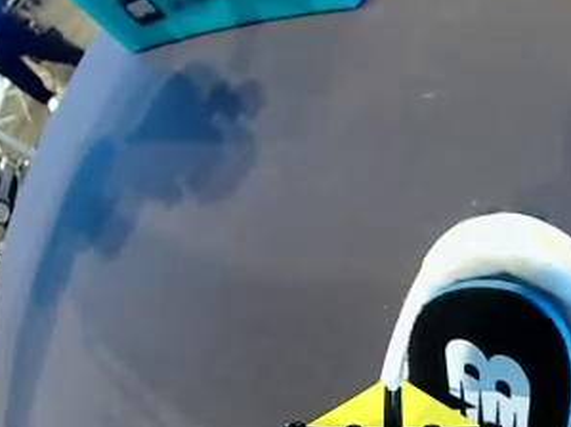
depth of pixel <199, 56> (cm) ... 42.5
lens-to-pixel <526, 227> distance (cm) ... 9.0
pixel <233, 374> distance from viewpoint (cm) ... 26.2
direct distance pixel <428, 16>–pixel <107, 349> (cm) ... 40.8
